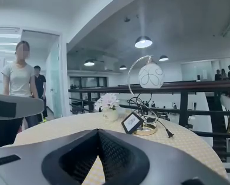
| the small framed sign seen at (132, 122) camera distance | 477 millimetres |
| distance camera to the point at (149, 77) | 400 millimetres |
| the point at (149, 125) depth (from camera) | 477 millimetres |
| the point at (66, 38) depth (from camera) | 1705 millimetres |
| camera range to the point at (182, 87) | 634 millimetres |
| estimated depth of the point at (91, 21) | 1202 millimetres |
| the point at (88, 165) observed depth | 83 millimetres |
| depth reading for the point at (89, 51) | 4119 millimetres |
